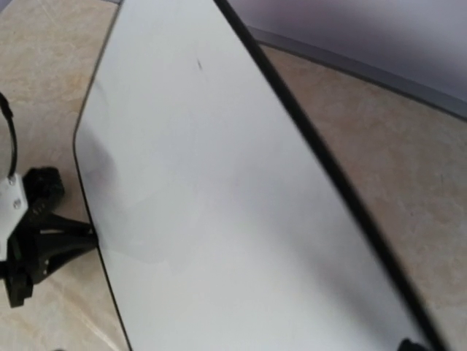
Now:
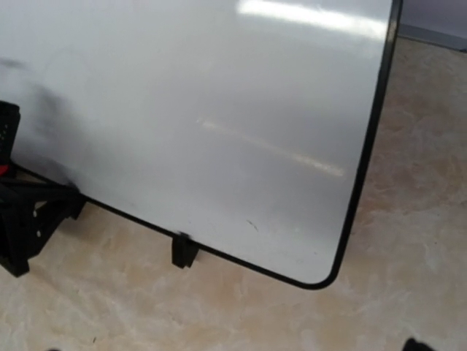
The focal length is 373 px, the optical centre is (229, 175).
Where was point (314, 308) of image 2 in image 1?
out of view
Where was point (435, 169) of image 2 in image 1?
out of view
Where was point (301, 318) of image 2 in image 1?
out of view
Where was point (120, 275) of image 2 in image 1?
hidden
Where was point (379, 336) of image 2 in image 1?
out of view
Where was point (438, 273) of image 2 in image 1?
out of view
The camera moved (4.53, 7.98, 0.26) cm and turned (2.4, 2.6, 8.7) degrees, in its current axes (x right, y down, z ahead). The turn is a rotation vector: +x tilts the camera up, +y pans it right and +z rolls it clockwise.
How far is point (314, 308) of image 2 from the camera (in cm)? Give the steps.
In image 1: out of view, so can't triangulate
Depth by eye ≈ 32.1 cm
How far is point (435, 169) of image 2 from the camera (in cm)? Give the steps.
In image 1: out of view, so can't triangulate
Depth by eye ≈ 35.3 cm
